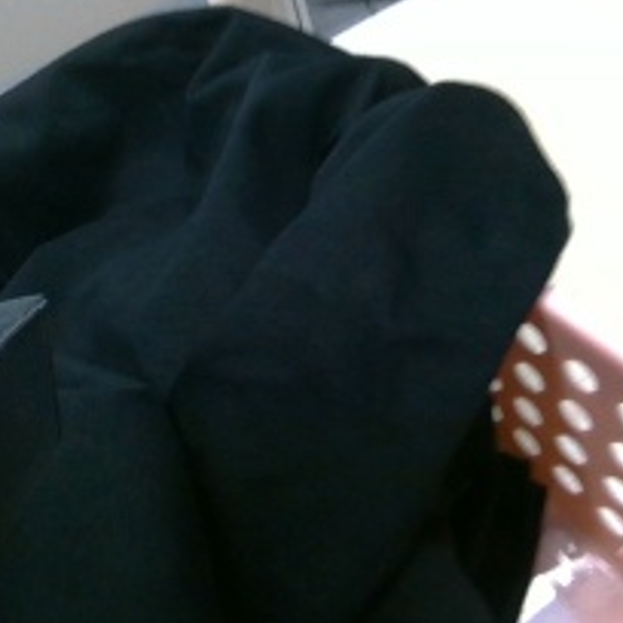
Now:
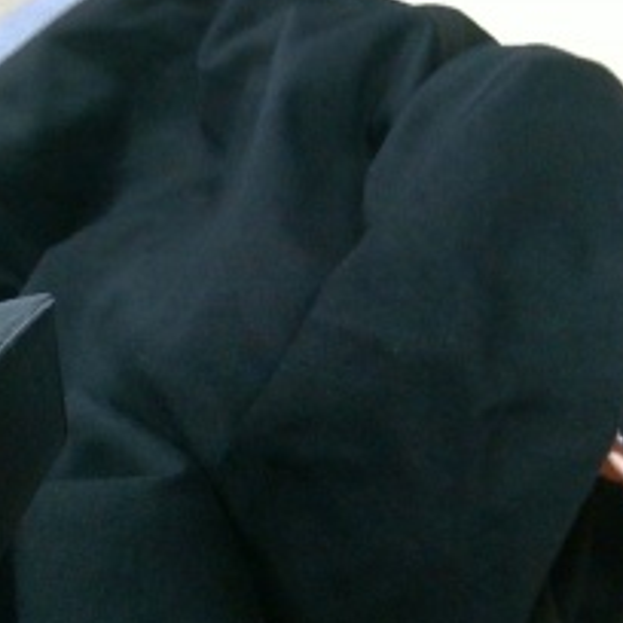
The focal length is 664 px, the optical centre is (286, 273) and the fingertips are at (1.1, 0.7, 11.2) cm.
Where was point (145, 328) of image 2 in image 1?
[119, 300]
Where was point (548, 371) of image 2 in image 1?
[443, 316]
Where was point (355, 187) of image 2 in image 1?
[305, 187]
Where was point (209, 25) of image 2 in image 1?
[198, 66]
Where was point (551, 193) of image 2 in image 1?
[453, 184]
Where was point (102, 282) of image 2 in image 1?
[86, 273]
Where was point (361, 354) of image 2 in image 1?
[293, 294]
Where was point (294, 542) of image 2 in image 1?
[229, 450]
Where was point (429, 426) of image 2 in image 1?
[344, 353]
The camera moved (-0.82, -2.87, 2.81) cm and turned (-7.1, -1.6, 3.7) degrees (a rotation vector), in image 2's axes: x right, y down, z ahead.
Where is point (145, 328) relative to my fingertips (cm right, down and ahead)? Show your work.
In image 1: (119, 300)
Lens distortion: small
With the camera's turn undone = (119, 300) rotated by (7.1, 1.6, -3.7) degrees = (138, 228)
Disparity in y = 228 - 328 = -100 px
Pixels from centre = 228 - 273 = -45 px
Depth = (focal length * move down - pixels from centre * move ahead) / disparity = (664 * (-2.87) - (-45) * 2.81) / (-100) = (-1905.68 - (-126.45)) / (-100) = -1779.23 / (-100) = 17.8 cm
Right of the camera = (x - centre x) * depth / focal length = (145 - 286) * 17.8 / 664 = -3.8 cm
Down from the camera = (y - centre y) * depth / focal length = (328 - 273) * 17.8 / 664 = 1.5 cm
From the fingertips = (right, down, depth) - fingertips = (-3.8, 1.5, 17.8) - (1.1, 0.7, 11.2) = (-4.9, 0.8, 6.6) cm
Would closing now pinch that exact spot? no
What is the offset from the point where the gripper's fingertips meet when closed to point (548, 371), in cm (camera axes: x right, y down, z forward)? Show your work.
In image 1: (443, 316)
Lens distortion: small
With the camera's turn undone = (443, 316) rotated by (7.1, 1.6, -3.7) degrees = (463, 223)
Disparity in y = 223 - 371 = -148 px
Pixels from centre = 223 - 273 = -50 px
Depth = (focal length * move down - pixels from centre * move ahead) / disparity = (664 * (-2.87) - (-50) * 2.81) / (-148) = (-1905.68 - (-140.5)) / (-148) = -1765.18 / (-148) = 11.9 cm
Right of the camera = (x - centre x) * depth / focal length = (548 - 286) * 11.9 / 664 = 4.7 cm
Down from the camera = (y - centre y) * depth / focal length = (371 - 273) * 11.9 / 664 = 1.8 cm
From the fingertips = (right, down, depth) - fingertips = (4.7, 1.8, 11.9) - (1.1, 0.7, 11.2) = (3.6, 1.1, 0.7) cm
Would closing now pinch that exact spot? maybe
